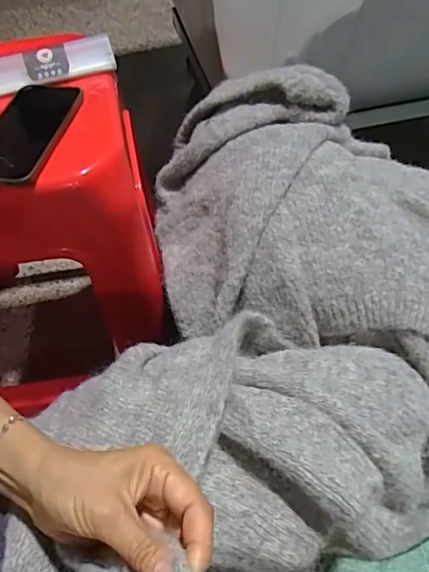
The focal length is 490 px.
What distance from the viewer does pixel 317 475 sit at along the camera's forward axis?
15.04 inches

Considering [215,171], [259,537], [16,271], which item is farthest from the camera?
[16,271]

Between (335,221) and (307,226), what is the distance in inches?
1.17

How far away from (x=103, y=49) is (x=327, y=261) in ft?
1.125

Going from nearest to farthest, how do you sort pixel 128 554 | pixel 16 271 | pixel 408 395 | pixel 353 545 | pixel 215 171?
pixel 128 554
pixel 353 545
pixel 408 395
pixel 215 171
pixel 16 271

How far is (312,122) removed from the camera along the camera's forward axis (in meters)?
0.633

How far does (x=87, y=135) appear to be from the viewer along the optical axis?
522mm

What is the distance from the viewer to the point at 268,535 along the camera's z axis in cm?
39.2

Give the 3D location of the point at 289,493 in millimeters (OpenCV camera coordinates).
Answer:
(62, 175, 407)

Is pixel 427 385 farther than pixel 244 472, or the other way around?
pixel 427 385

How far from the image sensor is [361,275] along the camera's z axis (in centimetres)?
51.8

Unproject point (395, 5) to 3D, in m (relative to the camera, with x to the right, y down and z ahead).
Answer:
(0.294, -0.457, 0.878)

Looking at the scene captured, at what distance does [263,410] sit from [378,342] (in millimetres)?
186

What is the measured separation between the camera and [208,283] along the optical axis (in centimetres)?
58.2

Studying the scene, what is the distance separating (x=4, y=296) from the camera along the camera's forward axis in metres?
0.970

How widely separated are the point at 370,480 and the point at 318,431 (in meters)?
0.055

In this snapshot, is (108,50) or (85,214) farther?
(108,50)

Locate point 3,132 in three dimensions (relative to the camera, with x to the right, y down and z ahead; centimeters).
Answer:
(-26.0, -18.7, 60.6)

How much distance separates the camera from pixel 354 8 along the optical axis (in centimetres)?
86.3

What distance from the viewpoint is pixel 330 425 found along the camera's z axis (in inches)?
16.83

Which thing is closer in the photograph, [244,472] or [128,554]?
[128,554]

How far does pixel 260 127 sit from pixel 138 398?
37.1 cm

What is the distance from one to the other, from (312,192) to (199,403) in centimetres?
27.4
